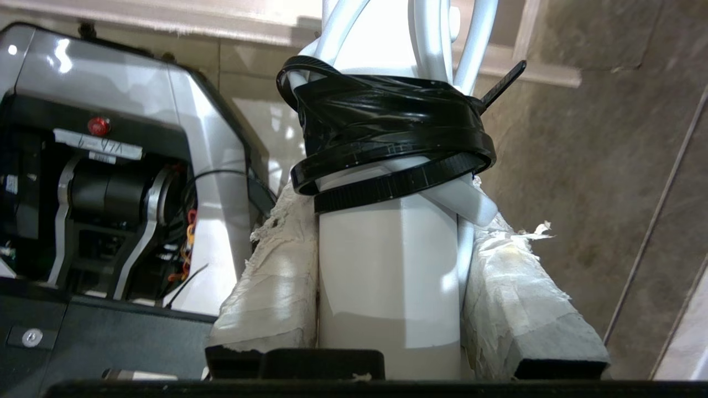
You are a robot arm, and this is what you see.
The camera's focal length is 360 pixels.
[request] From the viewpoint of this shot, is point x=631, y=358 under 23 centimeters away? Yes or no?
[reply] No.
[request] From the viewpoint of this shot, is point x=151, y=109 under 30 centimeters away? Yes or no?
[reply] No.
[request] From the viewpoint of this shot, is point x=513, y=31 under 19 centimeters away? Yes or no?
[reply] No.
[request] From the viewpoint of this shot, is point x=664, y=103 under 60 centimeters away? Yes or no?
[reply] Yes.
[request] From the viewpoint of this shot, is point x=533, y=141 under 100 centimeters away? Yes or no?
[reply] Yes.
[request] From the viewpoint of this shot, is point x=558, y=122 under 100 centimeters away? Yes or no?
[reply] Yes.
